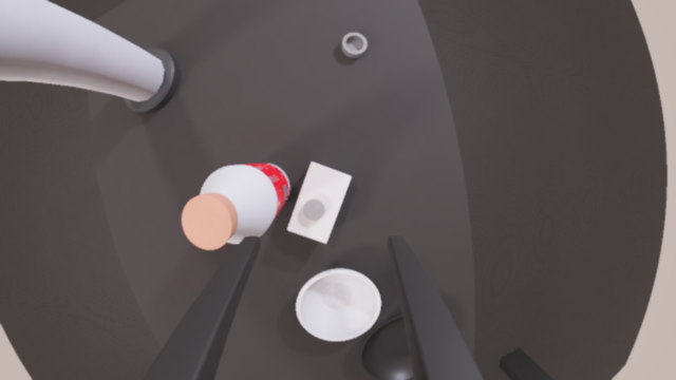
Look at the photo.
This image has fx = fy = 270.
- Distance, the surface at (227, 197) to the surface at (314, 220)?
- 14.0 cm
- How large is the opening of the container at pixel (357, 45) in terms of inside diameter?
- 2.2 cm
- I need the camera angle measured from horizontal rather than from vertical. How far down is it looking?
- 82 deg
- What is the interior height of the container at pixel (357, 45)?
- 1.0 cm
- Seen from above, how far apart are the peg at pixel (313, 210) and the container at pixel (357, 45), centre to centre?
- 20.1 cm
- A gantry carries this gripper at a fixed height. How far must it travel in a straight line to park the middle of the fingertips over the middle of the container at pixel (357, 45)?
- 19.1 cm
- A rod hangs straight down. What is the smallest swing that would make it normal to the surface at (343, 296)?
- 0 deg
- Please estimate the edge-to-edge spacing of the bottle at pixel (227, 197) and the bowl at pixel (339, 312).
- 8.6 cm
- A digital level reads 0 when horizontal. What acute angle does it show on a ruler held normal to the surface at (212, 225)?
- 90 deg
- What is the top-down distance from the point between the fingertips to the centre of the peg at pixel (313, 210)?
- 1.1 cm
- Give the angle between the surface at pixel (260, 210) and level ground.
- 66 deg
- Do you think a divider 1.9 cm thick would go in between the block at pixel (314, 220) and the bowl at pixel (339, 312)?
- yes
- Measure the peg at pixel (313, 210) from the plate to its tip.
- 0.7 cm
